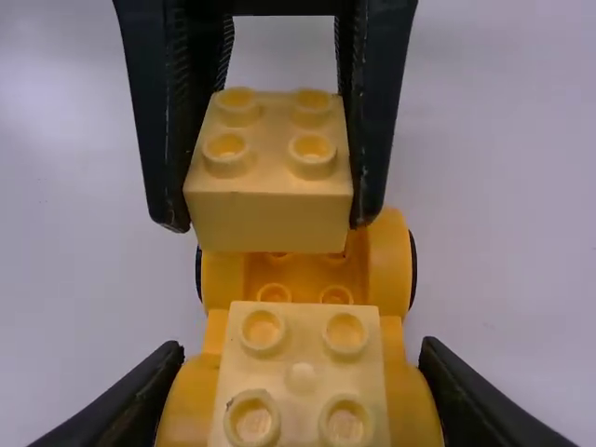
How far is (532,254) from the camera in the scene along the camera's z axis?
0.13 metres

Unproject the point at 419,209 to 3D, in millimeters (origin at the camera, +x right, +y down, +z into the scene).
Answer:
(48, -7, 145)

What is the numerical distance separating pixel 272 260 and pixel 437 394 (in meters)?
0.05

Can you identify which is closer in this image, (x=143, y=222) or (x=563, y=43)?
(x=143, y=222)

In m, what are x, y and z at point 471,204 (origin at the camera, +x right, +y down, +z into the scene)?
(0.069, -0.009, 0.146)

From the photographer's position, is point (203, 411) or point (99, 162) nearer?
point (203, 411)

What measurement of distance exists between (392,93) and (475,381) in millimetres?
54

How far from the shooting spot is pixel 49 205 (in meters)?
0.15

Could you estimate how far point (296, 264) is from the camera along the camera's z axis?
100mm

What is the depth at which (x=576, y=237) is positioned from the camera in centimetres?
13.6

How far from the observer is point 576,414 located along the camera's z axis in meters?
0.10

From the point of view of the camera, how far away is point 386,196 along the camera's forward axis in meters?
0.15

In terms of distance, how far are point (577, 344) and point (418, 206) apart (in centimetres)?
6.8

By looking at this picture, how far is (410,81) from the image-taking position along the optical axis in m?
0.20

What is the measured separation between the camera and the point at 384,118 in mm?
63

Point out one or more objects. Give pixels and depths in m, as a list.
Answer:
- small block (300, 378): 0.067 m

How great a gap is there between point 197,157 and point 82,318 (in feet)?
0.27

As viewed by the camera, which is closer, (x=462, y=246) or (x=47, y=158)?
(x=462, y=246)
